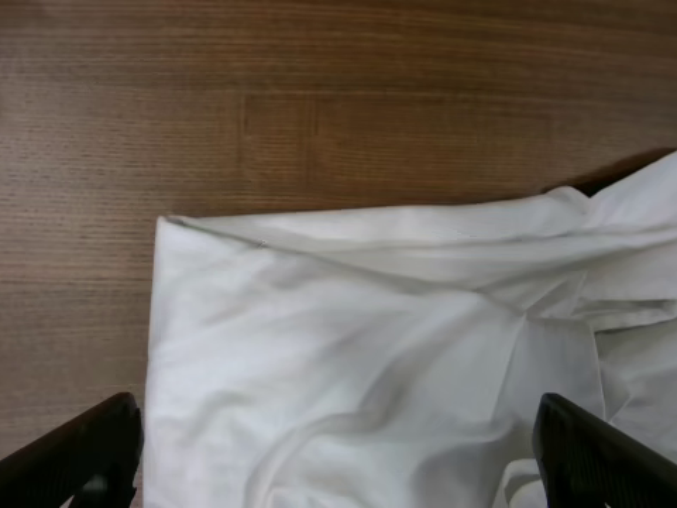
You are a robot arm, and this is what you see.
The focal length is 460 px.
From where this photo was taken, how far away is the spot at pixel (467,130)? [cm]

I'd say 25.0 centimetres.

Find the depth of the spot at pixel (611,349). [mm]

It's about 247 millimetres away.

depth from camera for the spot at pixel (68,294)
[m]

I'd estimate 0.229 metres.

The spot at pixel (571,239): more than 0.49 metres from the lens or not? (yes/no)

no

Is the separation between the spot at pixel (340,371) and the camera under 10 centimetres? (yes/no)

no

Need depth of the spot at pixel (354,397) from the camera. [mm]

250 millimetres or so.

